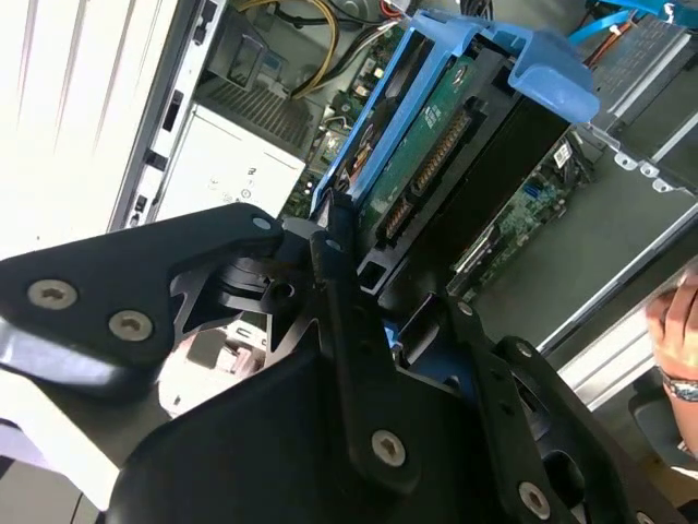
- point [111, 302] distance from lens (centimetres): 7.0
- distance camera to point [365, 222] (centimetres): 14.5
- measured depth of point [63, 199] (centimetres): 48.5
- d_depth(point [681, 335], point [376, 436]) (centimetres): 41.9
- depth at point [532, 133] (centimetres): 11.1
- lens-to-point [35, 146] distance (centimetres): 45.3
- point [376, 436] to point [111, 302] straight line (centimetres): 4.7
